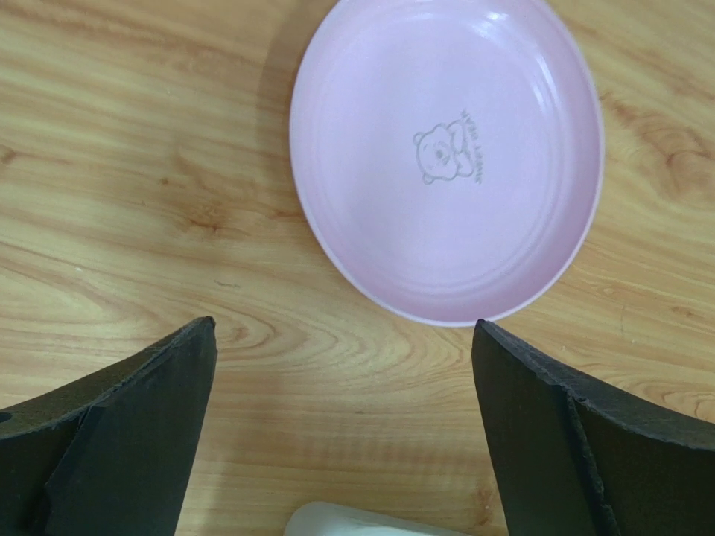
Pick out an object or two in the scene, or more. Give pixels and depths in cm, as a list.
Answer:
- large pink plate (445, 156): 28.9 cm

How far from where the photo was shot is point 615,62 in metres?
0.34

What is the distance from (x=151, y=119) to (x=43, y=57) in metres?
0.05

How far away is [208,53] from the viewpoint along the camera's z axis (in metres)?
0.24

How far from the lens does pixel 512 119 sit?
0.993ft

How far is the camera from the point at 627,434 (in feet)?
0.23

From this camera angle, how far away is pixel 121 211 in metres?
0.23

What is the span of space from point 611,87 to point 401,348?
0.771 ft

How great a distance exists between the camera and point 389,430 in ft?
0.96

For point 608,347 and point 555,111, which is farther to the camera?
point 608,347

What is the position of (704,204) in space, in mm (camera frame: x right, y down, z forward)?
(270, -49, 380)

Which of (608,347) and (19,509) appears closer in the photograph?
(19,509)

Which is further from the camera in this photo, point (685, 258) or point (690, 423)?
point (685, 258)

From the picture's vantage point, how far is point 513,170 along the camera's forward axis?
0.30 meters

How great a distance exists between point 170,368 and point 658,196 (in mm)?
376

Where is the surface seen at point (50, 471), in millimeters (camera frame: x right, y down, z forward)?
(-42, 28, 64)

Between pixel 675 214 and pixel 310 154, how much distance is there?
291 millimetres

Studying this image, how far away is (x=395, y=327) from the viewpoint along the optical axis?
29.1 centimetres
